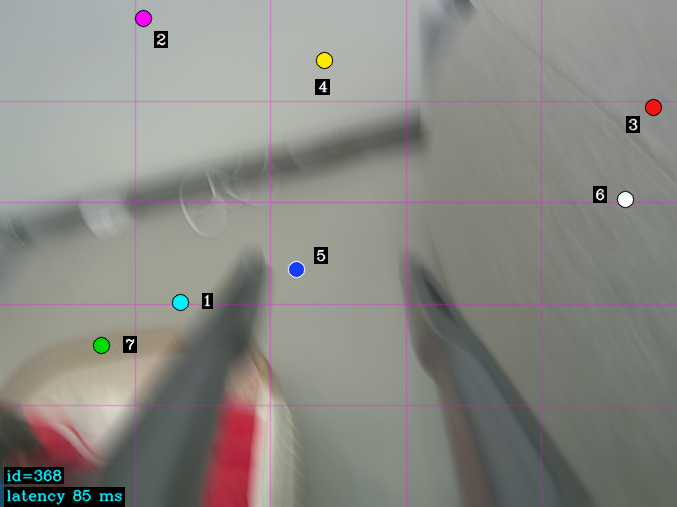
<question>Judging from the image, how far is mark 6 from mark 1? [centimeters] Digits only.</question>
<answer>57.9</answer>
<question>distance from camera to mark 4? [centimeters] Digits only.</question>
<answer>54.0</answer>
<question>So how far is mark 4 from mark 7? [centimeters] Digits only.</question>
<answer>49.6</answer>
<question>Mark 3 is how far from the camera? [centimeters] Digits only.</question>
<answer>12.0</answer>
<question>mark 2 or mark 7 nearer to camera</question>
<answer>mark 7</answer>
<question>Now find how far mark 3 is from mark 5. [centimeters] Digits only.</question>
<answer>47.9</answer>
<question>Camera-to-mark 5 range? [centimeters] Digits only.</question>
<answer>55.5</answer>
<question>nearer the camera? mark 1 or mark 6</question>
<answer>mark 6</answer>
